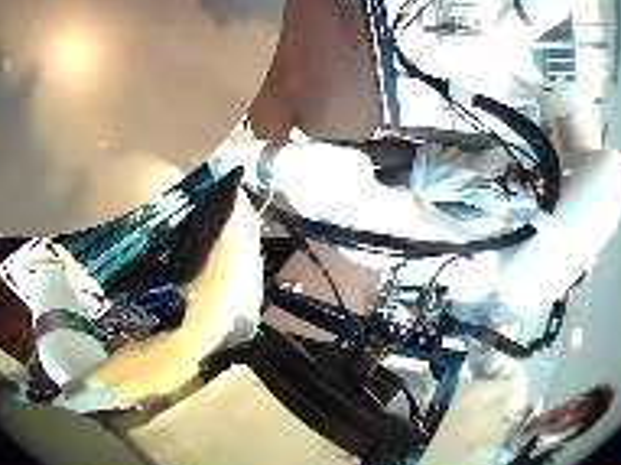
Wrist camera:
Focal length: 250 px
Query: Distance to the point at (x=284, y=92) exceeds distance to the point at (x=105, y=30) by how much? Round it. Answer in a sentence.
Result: The offset in depth of the point at (x=284, y=92) relative to the point at (x=105, y=30) is 4 ft.
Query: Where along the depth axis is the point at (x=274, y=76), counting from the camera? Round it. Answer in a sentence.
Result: The camera sees the point at (x=274, y=76) at a depth of 5 ft.
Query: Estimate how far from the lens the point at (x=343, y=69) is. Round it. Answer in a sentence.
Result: The distance from the camera to the point at (x=343, y=69) is 7 ft.
